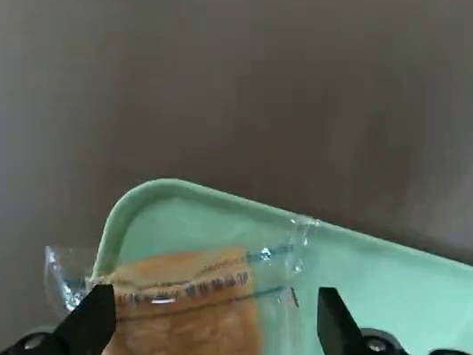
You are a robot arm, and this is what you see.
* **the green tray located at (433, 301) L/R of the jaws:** right
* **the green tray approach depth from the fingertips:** 2 in
